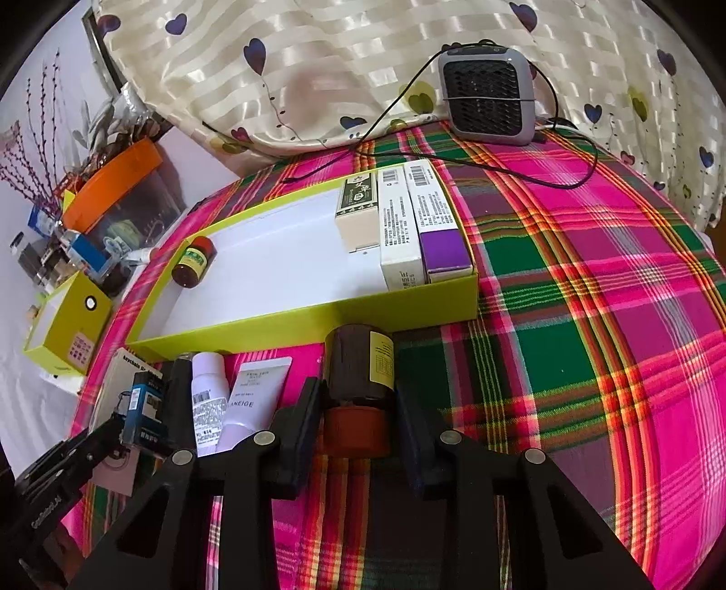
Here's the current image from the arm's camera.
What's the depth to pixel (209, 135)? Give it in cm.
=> About 37 cm.
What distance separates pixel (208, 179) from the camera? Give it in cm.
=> Maybe 51 cm.
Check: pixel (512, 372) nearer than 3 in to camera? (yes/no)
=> No.
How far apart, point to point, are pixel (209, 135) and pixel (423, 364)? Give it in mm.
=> It's about 509 mm.
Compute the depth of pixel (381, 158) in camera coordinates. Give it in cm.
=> Estimated at 33 cm.
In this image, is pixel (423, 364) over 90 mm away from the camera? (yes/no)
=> Yes.
